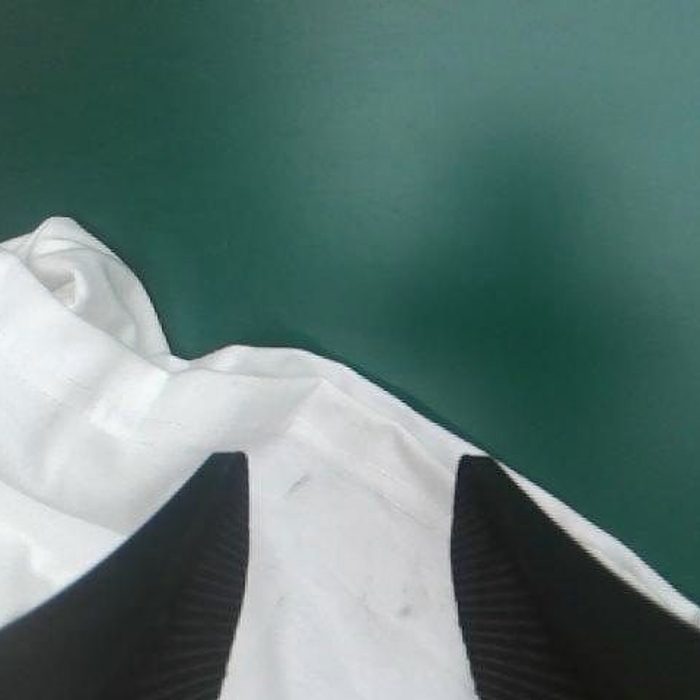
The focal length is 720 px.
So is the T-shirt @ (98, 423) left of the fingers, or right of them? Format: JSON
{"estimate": "left"}
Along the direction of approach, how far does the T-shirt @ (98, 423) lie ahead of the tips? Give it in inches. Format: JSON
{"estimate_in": 3.3}
